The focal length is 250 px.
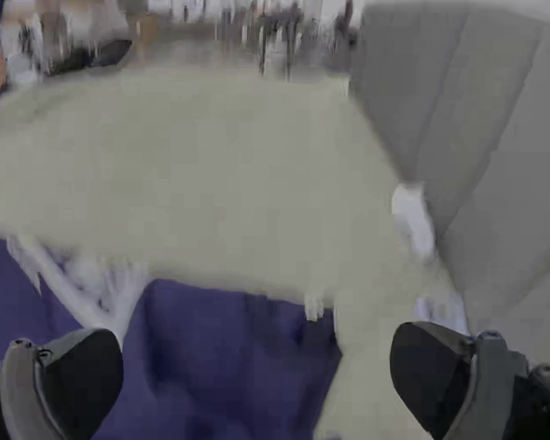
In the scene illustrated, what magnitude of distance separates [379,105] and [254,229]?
51.1 cm

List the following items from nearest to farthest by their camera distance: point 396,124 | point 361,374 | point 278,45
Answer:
point 361,374
point 396,124
point 278,45

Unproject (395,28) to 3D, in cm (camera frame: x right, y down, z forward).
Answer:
(31.5, -46.8, 44.5)

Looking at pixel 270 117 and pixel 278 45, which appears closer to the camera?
pixel 270 117

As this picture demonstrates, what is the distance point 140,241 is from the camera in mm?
291

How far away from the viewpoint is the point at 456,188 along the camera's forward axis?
31.4 centimetres

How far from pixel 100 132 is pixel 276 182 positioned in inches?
17.22

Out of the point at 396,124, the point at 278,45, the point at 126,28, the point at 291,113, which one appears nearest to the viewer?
the point at 396,124

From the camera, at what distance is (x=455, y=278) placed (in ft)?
0.985

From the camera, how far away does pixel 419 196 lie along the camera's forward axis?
0.371 metres

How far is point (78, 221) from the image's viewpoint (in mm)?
290

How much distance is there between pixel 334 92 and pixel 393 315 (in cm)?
81.4

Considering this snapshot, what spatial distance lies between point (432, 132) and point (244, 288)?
1.325 feet

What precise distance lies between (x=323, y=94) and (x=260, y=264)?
727 mm

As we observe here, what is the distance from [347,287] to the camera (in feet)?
0.963

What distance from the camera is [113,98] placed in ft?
1.983

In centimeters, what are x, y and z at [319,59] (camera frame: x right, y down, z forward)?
(93.6, -310.5, 411.3)

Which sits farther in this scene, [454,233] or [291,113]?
[291,113]

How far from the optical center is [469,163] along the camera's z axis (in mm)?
283

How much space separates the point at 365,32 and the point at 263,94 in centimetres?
42.7

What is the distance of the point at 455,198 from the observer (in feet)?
1.032

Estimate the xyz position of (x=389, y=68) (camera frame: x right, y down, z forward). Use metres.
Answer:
(0.300, -0.378, 0.513)

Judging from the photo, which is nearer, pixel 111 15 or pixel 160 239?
pixel 160 239
